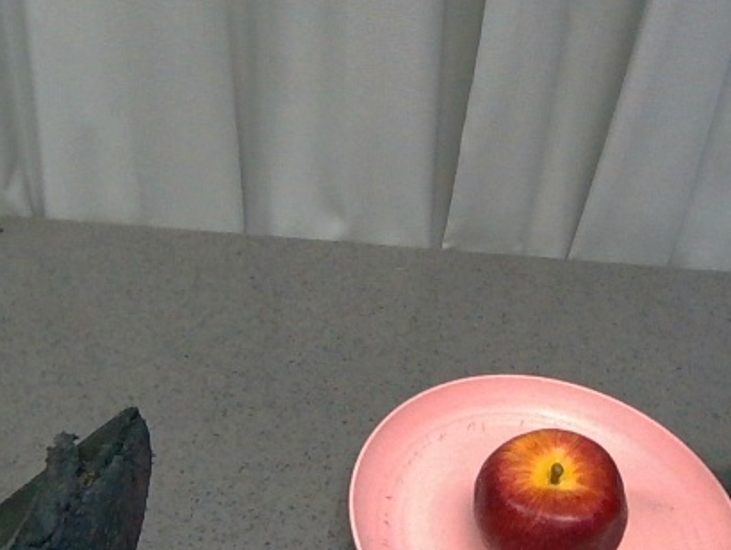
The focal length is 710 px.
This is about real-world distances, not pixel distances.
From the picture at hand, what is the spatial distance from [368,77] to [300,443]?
0.330 meters

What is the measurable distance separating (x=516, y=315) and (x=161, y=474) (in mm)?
330

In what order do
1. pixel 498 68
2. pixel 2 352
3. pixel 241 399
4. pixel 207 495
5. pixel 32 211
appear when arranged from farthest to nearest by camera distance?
pixel 32 211 > pixel 498 68 > pixel 2 352 > pixel 241 399 > pixel 207 495

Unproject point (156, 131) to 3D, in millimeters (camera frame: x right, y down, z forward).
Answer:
(-199, -136, 683)

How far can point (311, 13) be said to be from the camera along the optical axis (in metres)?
0.616

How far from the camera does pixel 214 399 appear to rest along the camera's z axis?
1.701ft

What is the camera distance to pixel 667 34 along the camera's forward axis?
585 millimetres

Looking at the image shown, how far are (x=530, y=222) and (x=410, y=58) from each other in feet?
0.666

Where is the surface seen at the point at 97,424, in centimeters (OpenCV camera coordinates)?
(-18.7, 10.4, 49.3)

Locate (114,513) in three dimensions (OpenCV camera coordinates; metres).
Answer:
(-0.030, 0.029, 0.085)

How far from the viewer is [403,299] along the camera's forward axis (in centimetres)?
64.2

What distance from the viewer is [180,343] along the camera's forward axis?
57.3 cm

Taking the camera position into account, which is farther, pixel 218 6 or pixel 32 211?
pixel 32 211

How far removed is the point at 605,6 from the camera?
23.53 inches

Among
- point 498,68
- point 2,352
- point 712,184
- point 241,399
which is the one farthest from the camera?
point 712,184

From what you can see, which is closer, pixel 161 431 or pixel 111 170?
pixel 161 431

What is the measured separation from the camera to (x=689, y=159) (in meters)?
0.644

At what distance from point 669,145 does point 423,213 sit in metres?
0.232

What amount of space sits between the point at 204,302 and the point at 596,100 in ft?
1.286

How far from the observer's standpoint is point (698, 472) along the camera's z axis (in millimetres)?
438

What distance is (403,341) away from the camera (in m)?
0.587

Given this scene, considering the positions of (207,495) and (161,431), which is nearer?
(207,495)

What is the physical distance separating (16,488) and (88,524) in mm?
424
